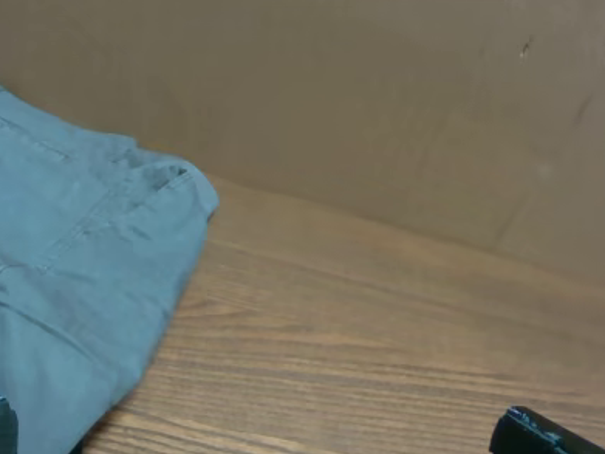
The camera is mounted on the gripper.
Range to the point at (381, 177) (cm)? Format: JSON
Answer:
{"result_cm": 63}
distance from the point at (79, 233) to the point at (273, 169) (cm)? Format: JSON
Answer:
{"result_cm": 30}
Camera distance of the point at (251, 27) (cm)? Format: JSON
Answer:
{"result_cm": 53}
Please give distance of the point at (579, 253) from the point at (65, 101). Use cm. Format: JSON
Answer:
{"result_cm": 68}
the depth at the point at (79, 233) (cm)? Format: JSON
Answer:
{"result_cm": 36}
What's the as-the-crow-flies distance from the point at (381, 177) to the point at (101, 318) (cm)? Format: JSON
Answer:
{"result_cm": 42}
Which is nearest the camera out of the point at (101, 318) and the point at (579, 253)? Format: JSON
Answer:
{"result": "point at (101, 318)"}
